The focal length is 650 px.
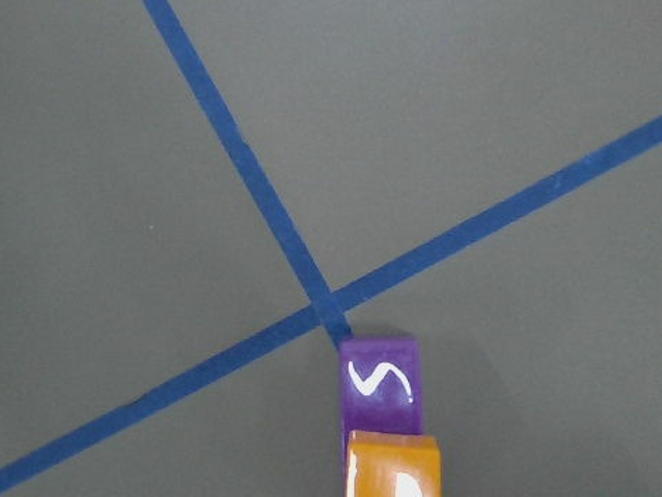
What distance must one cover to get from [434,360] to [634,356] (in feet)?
0.27

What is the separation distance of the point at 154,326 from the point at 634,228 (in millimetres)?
207

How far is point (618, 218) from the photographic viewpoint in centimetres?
27.5

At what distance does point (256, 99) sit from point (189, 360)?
0.12 meters

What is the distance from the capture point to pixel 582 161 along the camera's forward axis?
0.28 m

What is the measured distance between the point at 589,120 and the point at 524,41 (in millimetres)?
43

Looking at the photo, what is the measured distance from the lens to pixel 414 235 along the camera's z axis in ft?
0.92

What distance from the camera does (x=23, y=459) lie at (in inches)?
11.32

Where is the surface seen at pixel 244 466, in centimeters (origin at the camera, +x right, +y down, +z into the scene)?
(-3.7, 9.5, 28.2)

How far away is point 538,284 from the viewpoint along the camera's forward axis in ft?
0.91

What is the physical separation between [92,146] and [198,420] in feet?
0.43

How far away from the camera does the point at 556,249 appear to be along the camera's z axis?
276mm

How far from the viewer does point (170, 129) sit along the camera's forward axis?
0.29 m

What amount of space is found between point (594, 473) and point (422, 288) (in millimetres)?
103

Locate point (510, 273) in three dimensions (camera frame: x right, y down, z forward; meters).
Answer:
(0.075, 0.010, 0.277)

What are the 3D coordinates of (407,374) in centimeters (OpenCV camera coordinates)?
(3.0, 4.9, 25.6)

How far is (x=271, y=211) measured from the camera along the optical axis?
0.28m

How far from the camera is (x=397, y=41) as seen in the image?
281 millimetres
